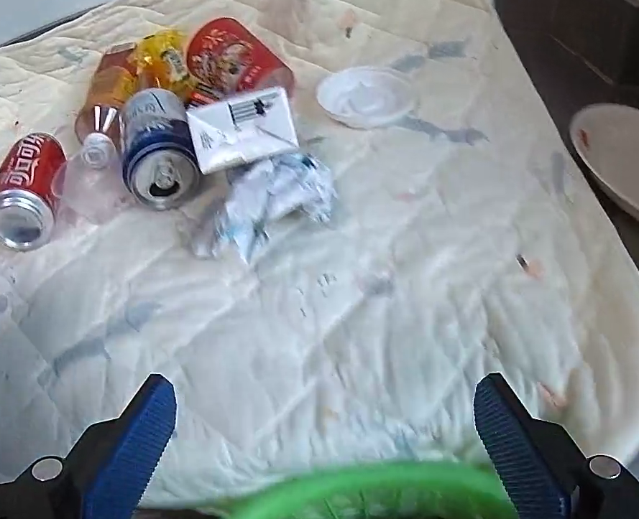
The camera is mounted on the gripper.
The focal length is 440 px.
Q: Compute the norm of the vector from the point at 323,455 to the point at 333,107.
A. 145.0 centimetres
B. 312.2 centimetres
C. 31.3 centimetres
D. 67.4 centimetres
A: C
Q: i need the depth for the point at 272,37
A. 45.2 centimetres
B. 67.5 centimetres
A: A
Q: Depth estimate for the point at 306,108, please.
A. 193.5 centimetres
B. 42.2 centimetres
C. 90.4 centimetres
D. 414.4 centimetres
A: B
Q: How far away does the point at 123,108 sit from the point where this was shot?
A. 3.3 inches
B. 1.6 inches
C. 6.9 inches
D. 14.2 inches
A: D
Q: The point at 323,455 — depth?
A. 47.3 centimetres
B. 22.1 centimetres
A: B
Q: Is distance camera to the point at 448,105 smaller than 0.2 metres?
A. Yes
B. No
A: B
